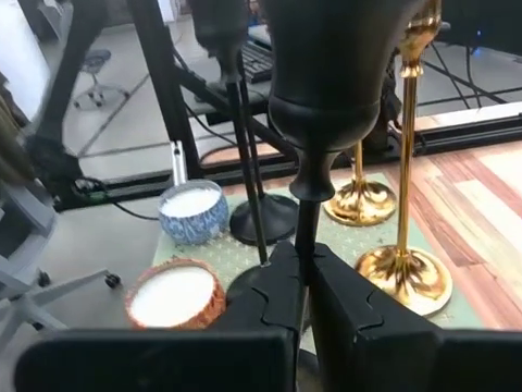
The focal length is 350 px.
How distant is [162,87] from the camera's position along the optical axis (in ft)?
1.901

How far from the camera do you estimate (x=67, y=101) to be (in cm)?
65.8

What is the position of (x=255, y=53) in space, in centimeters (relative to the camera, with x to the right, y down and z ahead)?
(-1.9, -46.5, 115.5)

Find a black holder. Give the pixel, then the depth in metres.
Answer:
[323, 98], 0.077 metres

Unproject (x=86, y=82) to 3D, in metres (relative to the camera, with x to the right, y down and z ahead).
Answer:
(-2.273, -1.467, 4.628)

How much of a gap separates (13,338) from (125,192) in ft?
4.146

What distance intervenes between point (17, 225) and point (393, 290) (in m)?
1.330

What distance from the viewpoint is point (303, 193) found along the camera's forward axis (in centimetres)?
9.3

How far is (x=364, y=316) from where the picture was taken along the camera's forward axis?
0.203ft

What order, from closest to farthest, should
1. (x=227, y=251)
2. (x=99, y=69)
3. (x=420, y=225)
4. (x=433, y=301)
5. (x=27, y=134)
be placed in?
(x=433, y=301)
(x=227, y=251)
(x=420, y=225)
(x=27, y=134)
(x=99, y=69)

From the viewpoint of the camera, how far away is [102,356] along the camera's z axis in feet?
0.113

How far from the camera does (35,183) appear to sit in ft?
4.163

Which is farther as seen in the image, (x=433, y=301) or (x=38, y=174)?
(x=38, y=174)

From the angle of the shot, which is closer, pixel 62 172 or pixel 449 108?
pixel 62 172

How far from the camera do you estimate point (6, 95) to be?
119.3cm

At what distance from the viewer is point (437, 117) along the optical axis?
2.659ft

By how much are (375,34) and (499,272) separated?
460 millimetres

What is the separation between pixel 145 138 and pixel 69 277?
70.15 inches
